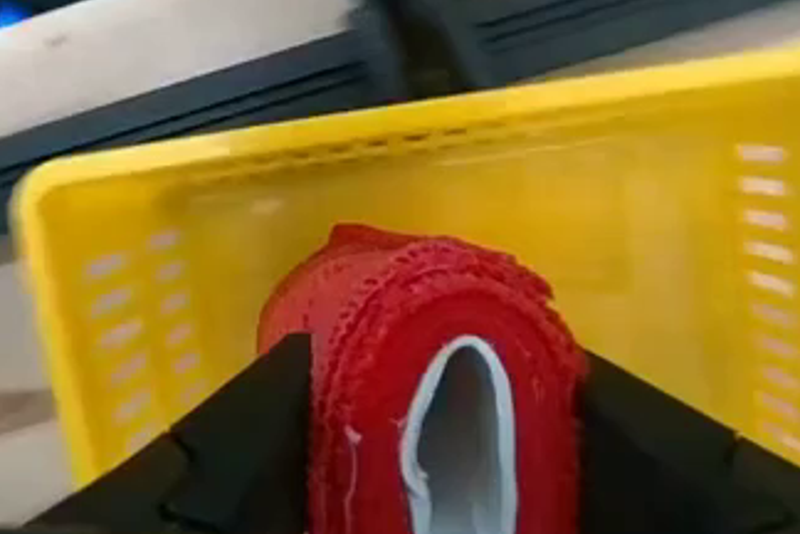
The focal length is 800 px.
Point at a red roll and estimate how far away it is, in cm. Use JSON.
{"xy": [450, 359], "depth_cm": 9.0}
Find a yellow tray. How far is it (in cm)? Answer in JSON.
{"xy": [724, 196], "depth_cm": 17.7}
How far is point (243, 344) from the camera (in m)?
0.189
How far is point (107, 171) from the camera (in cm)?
13.4
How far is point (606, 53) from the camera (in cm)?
16.5
